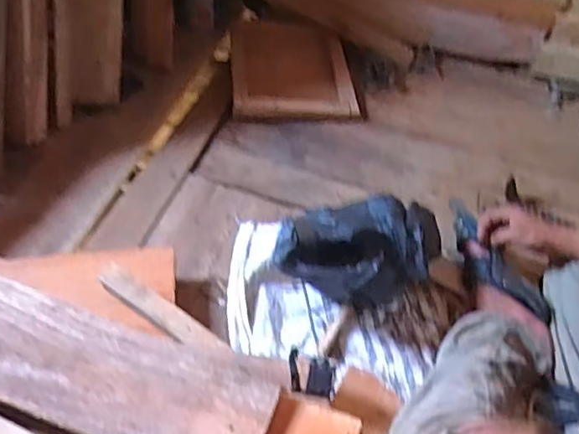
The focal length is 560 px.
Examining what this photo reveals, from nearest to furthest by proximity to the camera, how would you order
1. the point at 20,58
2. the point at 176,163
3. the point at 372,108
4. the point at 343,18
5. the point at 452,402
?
the point at 452,402
the point at 20,58
the point at 176,163
the point at 372,108
the point at 343,18

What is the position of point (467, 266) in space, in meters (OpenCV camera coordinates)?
(0.311, 0.087, 0.985)

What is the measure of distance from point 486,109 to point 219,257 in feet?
2.47

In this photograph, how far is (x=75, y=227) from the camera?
3.330 ft

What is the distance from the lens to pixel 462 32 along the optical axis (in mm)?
1373

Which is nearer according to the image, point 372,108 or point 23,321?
point 23,321

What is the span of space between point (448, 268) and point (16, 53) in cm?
85.3

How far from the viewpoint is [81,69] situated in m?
1.12

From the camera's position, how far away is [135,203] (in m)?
1.06

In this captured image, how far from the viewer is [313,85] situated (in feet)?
4.16

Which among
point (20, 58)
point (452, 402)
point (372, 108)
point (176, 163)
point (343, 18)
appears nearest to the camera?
point (452, 402)

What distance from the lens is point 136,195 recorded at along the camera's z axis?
1070 millimetres

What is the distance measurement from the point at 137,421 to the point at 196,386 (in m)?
0.08

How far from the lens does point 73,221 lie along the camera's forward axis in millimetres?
1023

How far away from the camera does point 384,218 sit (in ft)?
2.86

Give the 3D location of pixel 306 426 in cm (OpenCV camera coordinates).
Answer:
(2.1, 26.0, 70.4)

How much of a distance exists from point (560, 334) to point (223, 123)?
762mm

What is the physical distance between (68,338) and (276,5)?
1.00 meters

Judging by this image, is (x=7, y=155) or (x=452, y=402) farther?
(x=7, y=155)

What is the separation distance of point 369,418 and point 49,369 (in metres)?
0.42

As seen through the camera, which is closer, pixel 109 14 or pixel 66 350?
pixel 66 350

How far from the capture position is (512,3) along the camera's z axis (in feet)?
4.30

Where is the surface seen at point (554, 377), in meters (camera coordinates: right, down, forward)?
(0.412, 0.250, 0.878)
